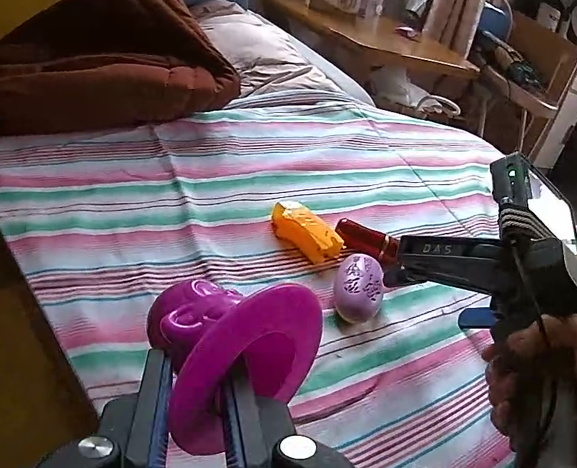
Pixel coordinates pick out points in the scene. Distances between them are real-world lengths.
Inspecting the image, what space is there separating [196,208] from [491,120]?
77.30 inches

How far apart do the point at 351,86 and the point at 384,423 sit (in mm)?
669

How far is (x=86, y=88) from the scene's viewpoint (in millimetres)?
422

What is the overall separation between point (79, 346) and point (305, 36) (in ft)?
3.610

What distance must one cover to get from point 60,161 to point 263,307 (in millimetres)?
373

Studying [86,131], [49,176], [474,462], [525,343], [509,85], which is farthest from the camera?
[509,85]

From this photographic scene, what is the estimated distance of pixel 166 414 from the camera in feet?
0.290

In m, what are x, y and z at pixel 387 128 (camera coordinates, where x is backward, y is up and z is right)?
(-0.665, 0.162, 0.159)

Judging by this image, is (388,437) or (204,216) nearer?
(388,437)

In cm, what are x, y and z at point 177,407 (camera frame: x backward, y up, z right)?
(-10.1, -4.3, -2.6)

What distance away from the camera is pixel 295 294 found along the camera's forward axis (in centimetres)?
12.0

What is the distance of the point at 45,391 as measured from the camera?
8.68 inches

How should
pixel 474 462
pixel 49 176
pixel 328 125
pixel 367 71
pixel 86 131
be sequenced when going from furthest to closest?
pixel 367 71 → pixel 328 125 → pixel 86 131 → pixel 49 176 → pixel 474 462

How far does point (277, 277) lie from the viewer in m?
0.368

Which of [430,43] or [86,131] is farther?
[430,43]

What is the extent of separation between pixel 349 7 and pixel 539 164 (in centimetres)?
147.7

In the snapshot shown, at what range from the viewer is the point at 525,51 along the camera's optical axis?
1832mm

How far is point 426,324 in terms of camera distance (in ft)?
1.232

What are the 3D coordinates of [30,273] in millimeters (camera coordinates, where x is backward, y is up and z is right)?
(-286, -29, -190)

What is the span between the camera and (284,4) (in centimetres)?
117.6

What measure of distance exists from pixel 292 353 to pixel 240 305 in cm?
3.1

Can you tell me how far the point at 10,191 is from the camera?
341 millimetres

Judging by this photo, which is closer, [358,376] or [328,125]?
[358,376]
